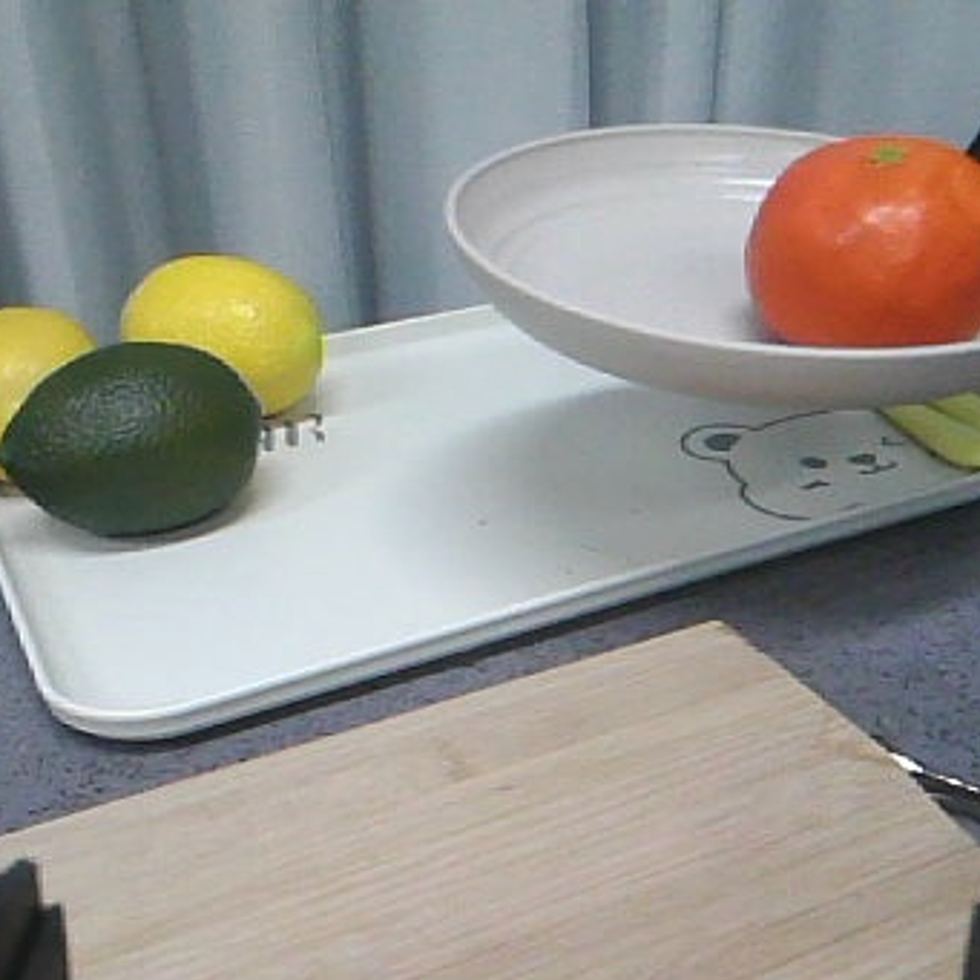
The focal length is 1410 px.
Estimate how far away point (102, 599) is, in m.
0.460
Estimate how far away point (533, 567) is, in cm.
46.6
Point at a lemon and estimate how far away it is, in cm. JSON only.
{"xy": [234, 308], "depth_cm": 54.3}
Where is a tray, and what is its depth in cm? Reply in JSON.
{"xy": [475, 490], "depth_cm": 51.8}
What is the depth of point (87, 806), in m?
0.369
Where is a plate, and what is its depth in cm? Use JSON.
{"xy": [604, 237], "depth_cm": 49.7}
